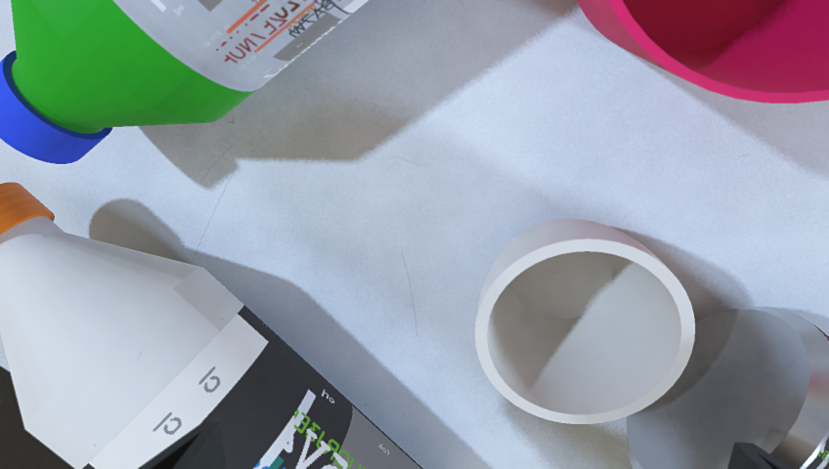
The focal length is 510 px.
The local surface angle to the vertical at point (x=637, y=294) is 15 degrees.
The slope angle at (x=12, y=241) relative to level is 51 degrees.
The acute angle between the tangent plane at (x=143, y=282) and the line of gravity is 11 degrees.
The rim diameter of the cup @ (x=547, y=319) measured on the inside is 2.0 inches.
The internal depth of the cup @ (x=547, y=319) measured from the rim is 1.6 inches.
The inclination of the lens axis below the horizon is 69 degrees.
